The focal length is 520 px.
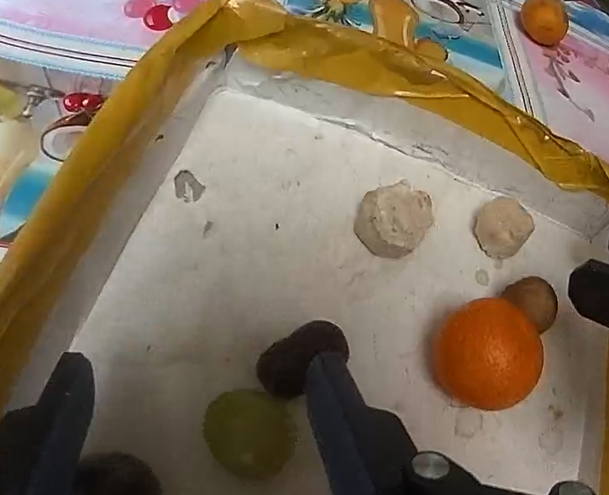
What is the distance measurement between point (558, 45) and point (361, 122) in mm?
195

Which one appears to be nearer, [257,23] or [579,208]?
[257,23]

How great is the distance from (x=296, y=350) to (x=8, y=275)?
3.15 inches

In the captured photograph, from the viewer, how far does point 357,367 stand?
0.523 feet

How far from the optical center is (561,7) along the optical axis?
0.873ft

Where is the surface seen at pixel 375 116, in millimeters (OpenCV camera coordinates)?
(28, -49, 191)

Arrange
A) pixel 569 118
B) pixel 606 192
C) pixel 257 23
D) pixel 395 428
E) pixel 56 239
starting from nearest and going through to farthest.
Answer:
pixel 395 428 < pixel 56 239 < pixel 257 23 < pixel 606 192 < pixel 569 118

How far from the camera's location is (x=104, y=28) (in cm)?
21.2

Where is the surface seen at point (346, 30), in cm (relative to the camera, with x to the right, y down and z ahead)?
(1.7, -7.4, 16.7)

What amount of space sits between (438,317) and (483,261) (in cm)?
3.2

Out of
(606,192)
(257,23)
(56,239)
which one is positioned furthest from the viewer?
(606,192)

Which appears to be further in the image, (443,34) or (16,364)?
(443,34)

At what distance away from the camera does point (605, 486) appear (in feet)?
0.46

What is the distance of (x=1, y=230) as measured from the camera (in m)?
0.15

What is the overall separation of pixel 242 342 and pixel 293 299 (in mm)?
22

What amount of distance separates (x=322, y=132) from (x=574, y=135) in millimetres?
149

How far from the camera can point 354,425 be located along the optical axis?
0.306 ft

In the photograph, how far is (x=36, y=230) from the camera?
0.11 meters

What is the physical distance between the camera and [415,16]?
263 millimetres

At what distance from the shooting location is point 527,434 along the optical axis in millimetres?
161

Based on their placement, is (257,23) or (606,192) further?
(606,192)

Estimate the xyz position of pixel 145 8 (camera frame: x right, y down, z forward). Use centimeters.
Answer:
(-7.3, -11.7, 22.4)

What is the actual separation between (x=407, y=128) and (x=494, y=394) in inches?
4.03
